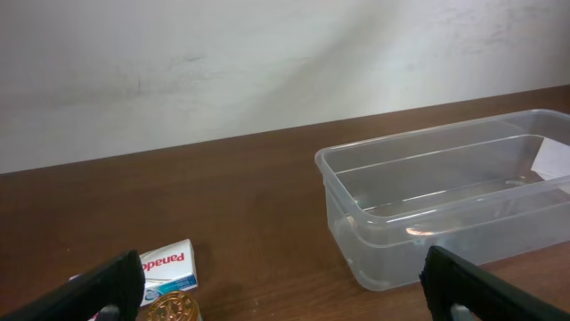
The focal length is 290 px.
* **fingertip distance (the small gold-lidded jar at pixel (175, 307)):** 17.0 centimeters
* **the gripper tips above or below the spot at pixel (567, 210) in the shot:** below
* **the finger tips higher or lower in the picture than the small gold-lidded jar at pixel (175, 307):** higher
